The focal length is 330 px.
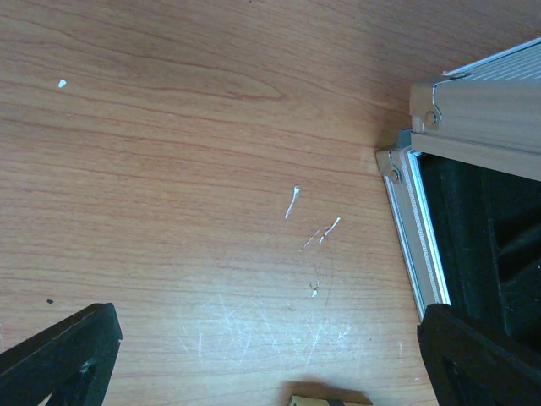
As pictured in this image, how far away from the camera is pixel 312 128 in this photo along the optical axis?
7.32 inches

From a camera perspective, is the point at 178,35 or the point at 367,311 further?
the point at 367,311

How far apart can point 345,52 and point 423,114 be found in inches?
2.40

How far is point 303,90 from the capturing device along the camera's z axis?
0.181 metres

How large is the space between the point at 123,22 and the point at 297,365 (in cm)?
21.5

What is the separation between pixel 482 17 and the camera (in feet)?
0.660

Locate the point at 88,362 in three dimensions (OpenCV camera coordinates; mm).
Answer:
(-44, 39, 81)

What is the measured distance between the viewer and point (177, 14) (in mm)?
159

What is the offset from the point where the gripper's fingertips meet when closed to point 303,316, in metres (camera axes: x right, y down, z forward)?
(0.022, 0.035, 0.110)

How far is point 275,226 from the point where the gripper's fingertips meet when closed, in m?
0.098

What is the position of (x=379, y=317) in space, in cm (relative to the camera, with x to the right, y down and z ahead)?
(7.5, 7.5, 22.0)

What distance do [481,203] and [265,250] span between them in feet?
0.398

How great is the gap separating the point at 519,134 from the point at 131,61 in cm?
16.4

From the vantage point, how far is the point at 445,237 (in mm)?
183

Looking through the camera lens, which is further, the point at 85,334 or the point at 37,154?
the point at 37,154

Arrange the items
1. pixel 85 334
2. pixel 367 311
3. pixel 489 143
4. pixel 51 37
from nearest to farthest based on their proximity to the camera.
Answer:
1. pixel 85 334
2. pixel 489 143
3. pixel 51 37
4. pixel 367 311

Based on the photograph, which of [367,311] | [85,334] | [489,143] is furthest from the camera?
[367,311]

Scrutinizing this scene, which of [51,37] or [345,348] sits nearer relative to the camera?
[51,37]

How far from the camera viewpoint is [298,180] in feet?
0.620

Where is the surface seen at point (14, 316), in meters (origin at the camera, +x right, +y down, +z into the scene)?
(-0.126, 0.056, 0.164)

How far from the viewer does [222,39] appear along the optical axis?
16.6cm

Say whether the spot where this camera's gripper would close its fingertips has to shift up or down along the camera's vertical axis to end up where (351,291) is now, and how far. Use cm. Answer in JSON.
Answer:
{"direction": "down", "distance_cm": 2.1}

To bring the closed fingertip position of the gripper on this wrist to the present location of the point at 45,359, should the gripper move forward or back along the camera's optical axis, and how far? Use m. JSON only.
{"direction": "back", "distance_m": 0.029}

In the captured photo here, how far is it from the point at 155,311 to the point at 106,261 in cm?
3.8

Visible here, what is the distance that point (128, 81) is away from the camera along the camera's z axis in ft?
0.520

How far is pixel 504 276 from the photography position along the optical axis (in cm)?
23.3

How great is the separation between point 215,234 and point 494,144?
13.4 centimetres
